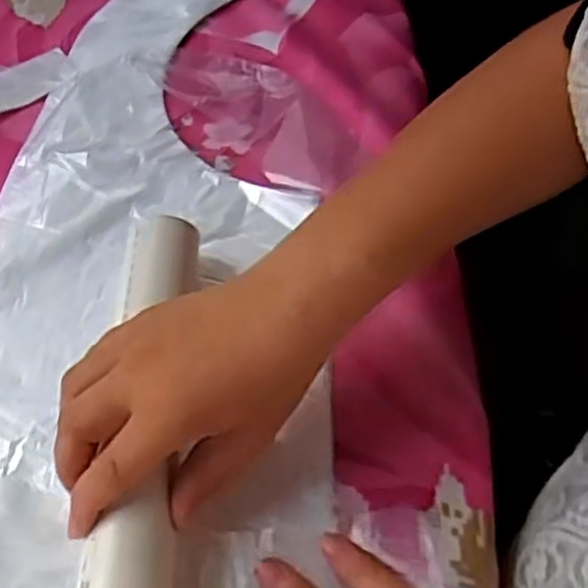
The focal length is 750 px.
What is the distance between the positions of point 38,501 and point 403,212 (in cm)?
21.5

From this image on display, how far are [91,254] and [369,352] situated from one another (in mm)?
163

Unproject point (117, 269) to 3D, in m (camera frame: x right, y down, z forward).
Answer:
(-0.102, -0.014, 0.424)

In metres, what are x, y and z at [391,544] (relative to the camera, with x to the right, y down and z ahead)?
(0.038, 0.105, 0.367)

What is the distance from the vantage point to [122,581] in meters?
0.318

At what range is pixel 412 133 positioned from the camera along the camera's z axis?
1.212 feet

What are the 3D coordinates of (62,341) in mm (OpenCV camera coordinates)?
(-124, 25, 400)

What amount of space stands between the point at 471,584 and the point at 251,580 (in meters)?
0.095

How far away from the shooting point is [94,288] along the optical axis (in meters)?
0.419

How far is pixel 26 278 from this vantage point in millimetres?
417

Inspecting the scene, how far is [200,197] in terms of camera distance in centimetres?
44.8

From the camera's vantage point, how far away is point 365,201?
13.51 inches

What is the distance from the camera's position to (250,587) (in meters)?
0.356

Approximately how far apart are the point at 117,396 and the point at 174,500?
5.3cm

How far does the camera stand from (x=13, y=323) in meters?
0.405

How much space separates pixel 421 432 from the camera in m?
0.399

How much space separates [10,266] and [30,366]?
6.3 cm
